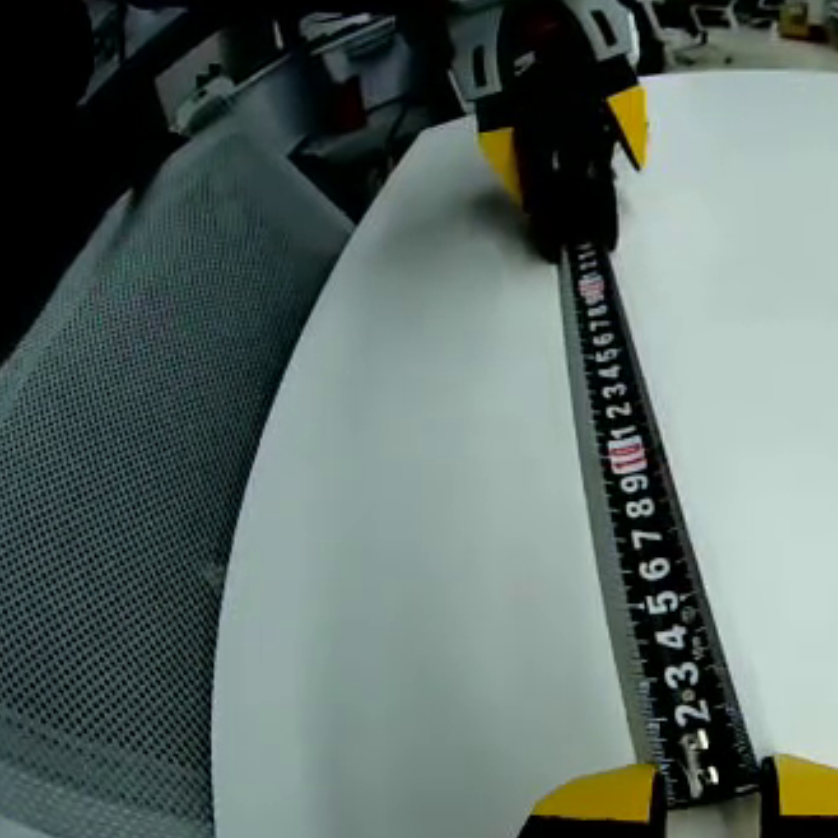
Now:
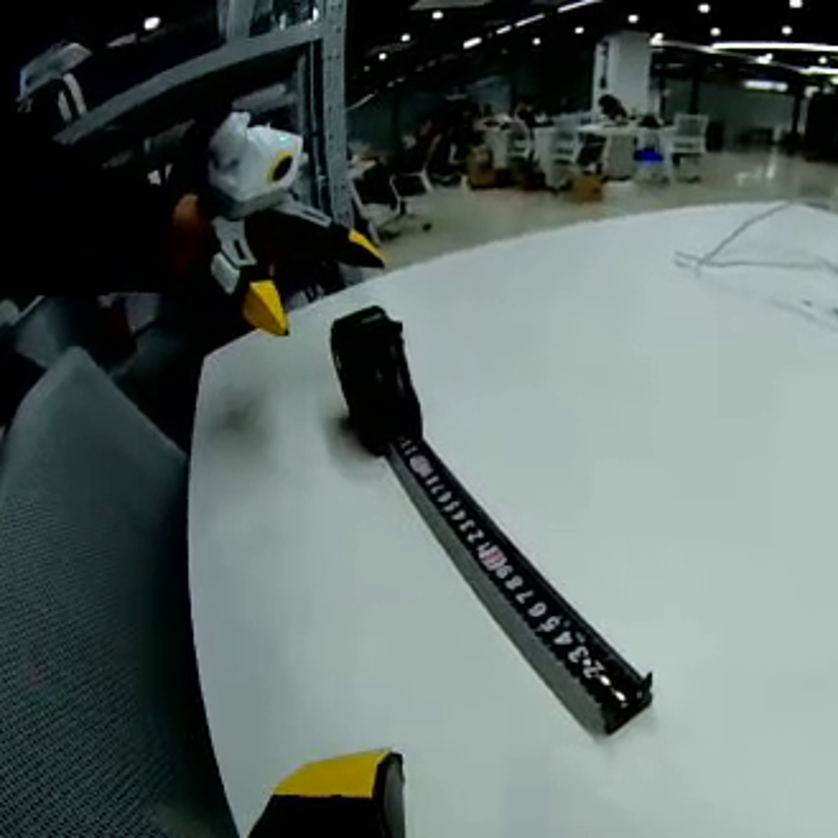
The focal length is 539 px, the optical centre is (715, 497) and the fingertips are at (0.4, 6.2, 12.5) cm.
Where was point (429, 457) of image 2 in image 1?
[606, 279]
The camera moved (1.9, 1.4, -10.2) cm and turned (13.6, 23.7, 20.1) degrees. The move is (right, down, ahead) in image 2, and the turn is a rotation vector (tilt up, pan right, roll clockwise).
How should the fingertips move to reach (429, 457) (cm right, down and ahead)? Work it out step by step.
Same point in image 1: (606, 279)
Lens distortion: too large to triangulate
Depth by eye ≈ 28.9 cm
Right of the camera ≈ -17.0 cm
Down from the camera ≈ -2.4 cm
Offset = (right, down, depth) - fingertips = (-17.0, -2.4, 28.9) - (0.4, 6.2, 12.5) = (-17.4, -8.6, 16.4) cm
Between the fingers? no
